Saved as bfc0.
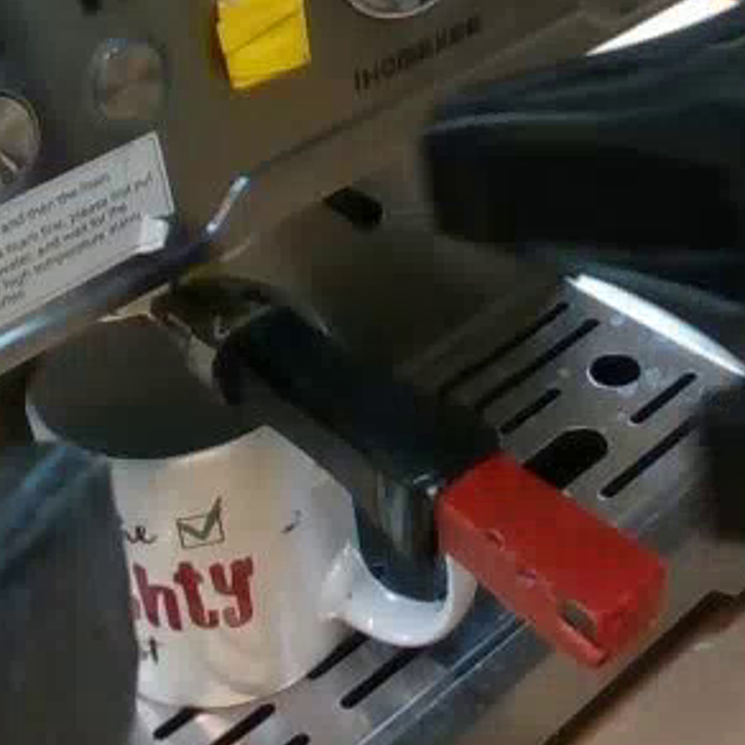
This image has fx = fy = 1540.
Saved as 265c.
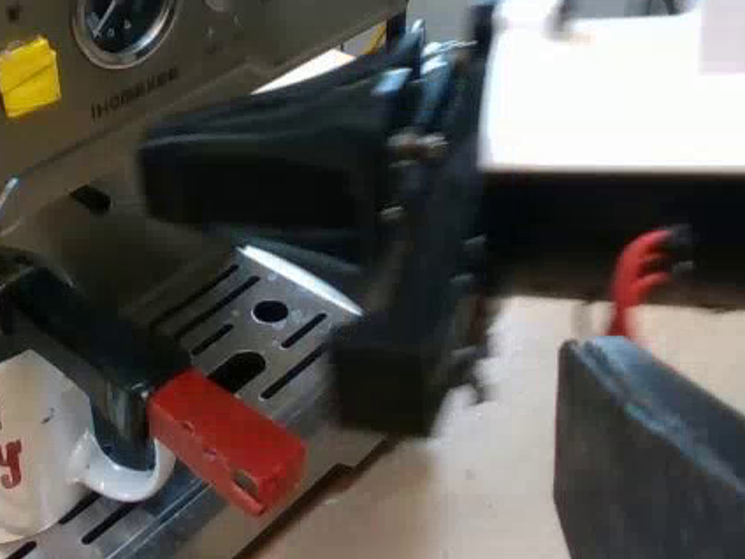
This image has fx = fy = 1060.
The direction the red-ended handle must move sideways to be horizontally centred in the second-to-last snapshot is left.
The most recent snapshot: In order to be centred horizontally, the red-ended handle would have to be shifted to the right.
